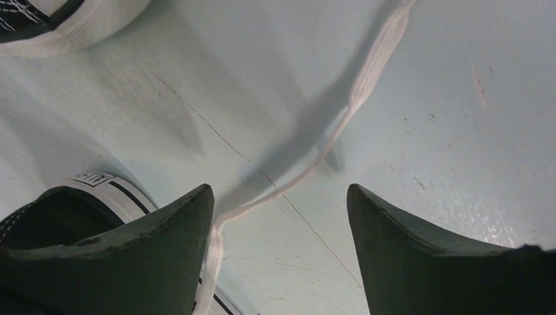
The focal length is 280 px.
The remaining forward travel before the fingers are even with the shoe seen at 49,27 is 3.4 cm.
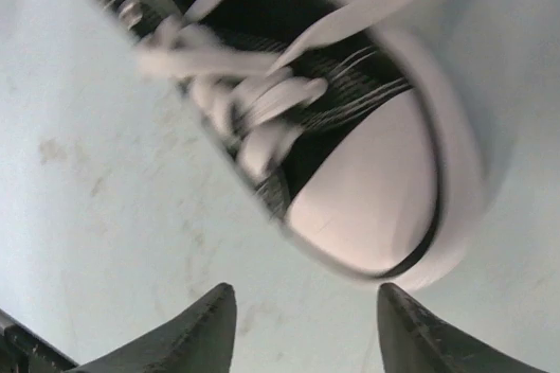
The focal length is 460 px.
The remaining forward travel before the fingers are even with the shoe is 6.4 cm.
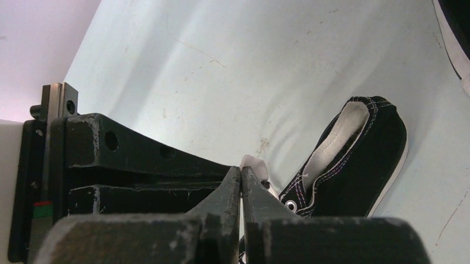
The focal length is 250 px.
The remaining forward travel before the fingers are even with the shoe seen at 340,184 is 1.3 cm.
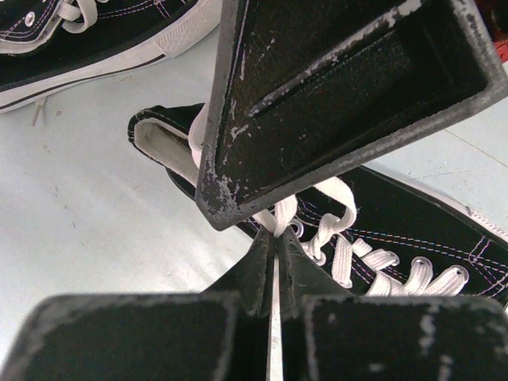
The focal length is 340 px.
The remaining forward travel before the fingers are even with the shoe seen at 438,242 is 0.7 cm.
